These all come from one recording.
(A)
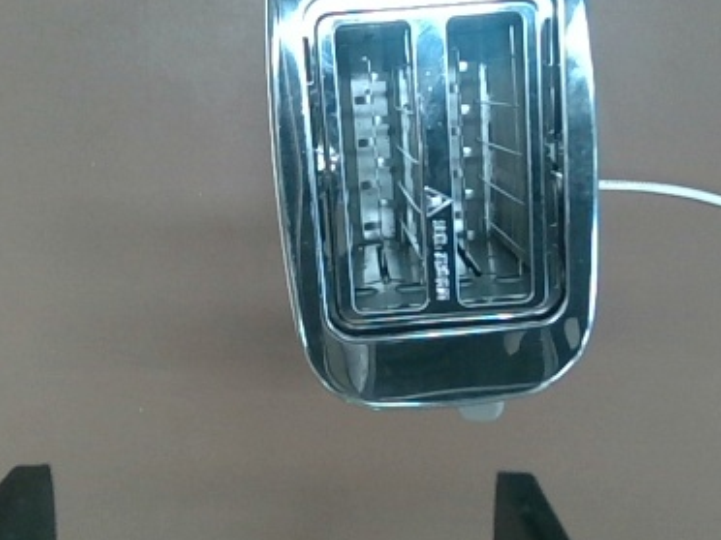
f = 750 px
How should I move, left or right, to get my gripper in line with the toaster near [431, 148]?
right
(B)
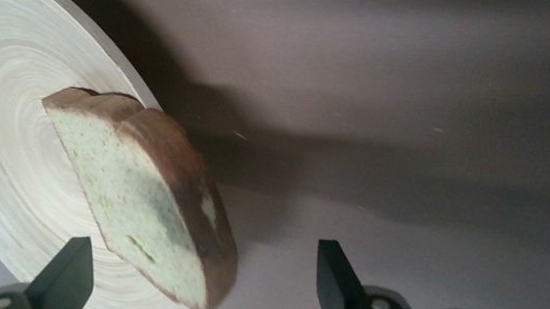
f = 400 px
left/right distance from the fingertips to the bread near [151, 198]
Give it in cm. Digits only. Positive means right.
-2.6
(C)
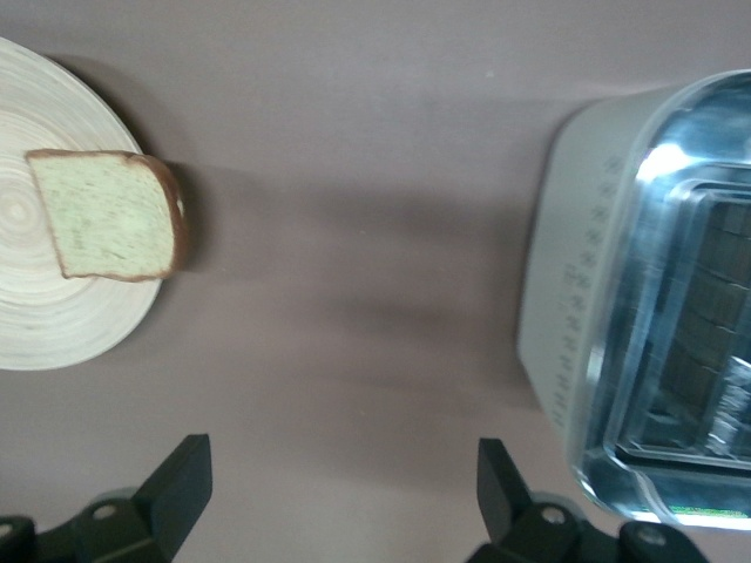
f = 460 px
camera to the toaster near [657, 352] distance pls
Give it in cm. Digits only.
23.7
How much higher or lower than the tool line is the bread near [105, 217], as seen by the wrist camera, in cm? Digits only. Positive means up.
+9.0
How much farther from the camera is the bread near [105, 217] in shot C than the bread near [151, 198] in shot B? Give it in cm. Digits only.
22.9
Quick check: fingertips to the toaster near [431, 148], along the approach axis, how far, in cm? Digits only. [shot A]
21.1
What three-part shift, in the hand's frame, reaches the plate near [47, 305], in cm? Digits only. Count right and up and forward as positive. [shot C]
(-31.5, +0.5, +28.8)
